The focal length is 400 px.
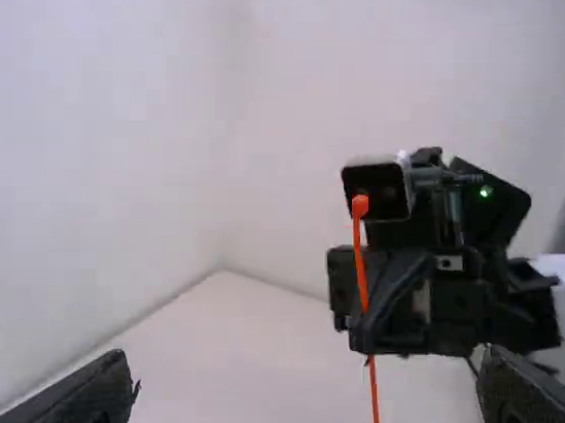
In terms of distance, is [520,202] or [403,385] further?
[403,385]

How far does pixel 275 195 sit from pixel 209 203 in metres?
0.167

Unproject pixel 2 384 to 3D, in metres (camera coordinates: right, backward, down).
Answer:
(-0.392, -0.573, 0.243)

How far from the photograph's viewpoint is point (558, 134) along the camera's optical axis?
782 mm

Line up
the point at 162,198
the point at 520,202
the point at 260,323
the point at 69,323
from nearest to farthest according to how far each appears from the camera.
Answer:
the point at 520,202 < the point at 69,323 < the point at 162,198 < the point at 260,323

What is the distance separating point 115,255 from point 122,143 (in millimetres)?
200

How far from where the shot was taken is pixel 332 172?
3.193 ft

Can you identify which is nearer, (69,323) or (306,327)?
(69,323)

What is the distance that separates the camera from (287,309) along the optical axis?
3.183ft

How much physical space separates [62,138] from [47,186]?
71 millimetres

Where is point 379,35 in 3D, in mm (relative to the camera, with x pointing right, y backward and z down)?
(212, -878, -386)

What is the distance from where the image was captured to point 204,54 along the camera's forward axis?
2.788ft

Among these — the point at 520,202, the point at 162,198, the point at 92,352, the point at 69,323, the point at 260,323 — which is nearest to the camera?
the point at 520,202

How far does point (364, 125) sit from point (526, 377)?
894 millimetres

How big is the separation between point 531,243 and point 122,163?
0.835m

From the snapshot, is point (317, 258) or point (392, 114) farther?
point (317, 258)

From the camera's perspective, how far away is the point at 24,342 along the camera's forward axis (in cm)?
59.1

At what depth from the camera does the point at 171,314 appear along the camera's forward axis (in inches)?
33.95

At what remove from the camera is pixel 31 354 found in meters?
0.607

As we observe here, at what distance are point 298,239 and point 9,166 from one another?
2.166ft

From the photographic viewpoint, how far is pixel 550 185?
0.803 meters

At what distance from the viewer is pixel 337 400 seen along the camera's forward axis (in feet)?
2.229

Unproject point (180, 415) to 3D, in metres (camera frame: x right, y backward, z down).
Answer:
(-0.153, -0.599, 0.306)
